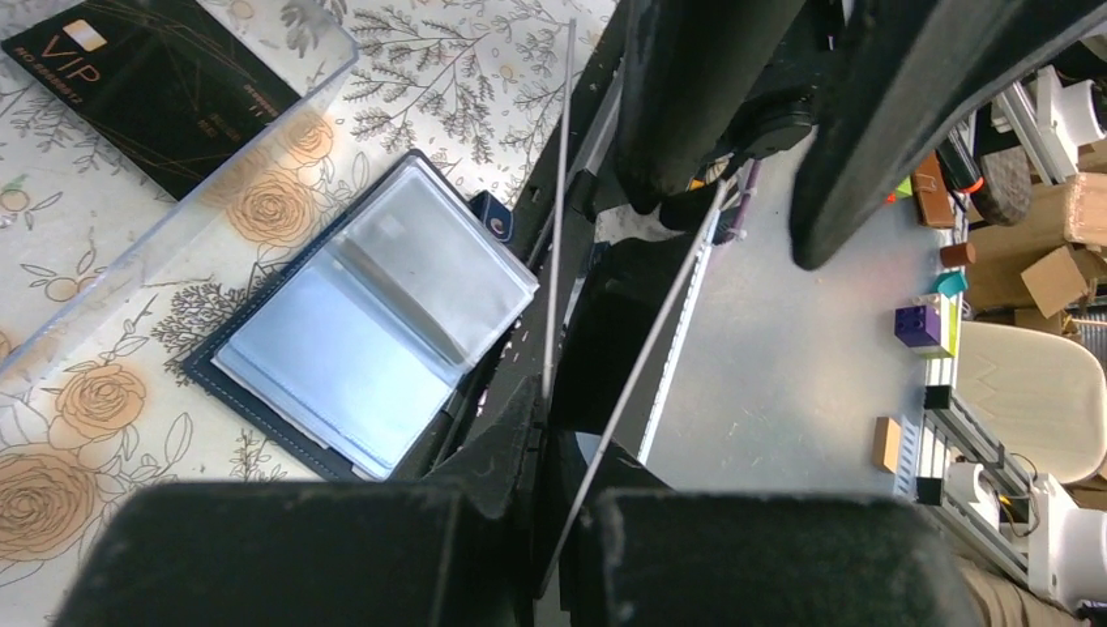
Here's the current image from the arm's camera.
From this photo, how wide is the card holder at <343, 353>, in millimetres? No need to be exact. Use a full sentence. The span of the card holder at <343, 353> from edge to edge is 100 millimetres.
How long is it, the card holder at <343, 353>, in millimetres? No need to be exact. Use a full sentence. At its longest, the card holder at <343, 353> measures roughly 142 millimetres.
